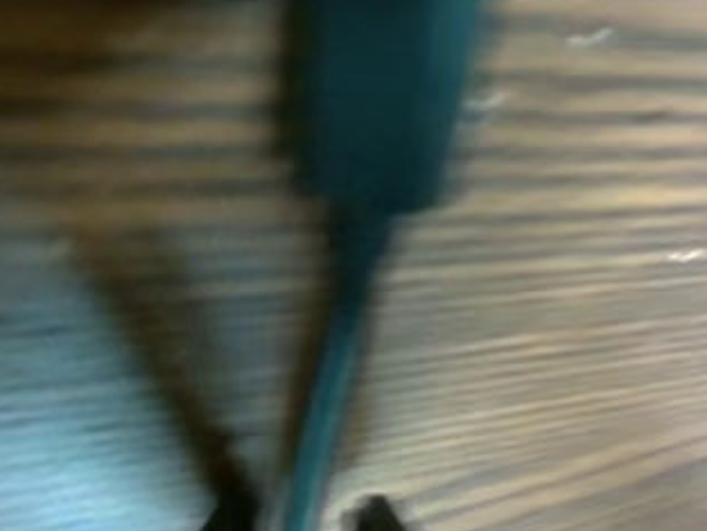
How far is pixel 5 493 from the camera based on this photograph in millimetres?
79

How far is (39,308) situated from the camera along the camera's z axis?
2.39 inches

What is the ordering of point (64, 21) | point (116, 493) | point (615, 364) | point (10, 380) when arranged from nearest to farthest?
point (64, 21)
point (10, 380)
point (116, 493)
point (615, 364)

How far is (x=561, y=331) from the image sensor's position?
94 mm

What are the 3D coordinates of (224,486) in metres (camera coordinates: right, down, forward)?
(-0.017, 0.028, 0.094)

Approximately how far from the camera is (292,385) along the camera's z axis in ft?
0.269

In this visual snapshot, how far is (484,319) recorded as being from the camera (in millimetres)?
86

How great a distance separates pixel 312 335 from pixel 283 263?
1.2 centimetres

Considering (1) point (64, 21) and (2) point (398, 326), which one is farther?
(2) point (398, 326)

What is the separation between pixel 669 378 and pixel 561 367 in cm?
2.6

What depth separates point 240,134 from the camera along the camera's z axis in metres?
0.055

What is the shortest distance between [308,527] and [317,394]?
3.4cm

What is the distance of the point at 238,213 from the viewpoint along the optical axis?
61 mm

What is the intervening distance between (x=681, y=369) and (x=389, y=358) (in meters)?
0.057

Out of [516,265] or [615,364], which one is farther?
[615,364]

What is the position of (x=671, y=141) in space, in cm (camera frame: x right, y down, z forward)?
(3.2, -1.2, 7.4)

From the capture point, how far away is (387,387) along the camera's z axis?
0.295 feet

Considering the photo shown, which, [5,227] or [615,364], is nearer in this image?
[5,227]

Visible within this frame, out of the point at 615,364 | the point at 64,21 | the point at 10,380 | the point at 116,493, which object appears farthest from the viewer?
the point at 615,364

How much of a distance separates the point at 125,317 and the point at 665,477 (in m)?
0.130

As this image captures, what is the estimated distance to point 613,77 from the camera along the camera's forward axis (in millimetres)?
64

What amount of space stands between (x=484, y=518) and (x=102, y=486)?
0.076m

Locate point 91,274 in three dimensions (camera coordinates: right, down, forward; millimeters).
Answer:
(-22, 1, 60)
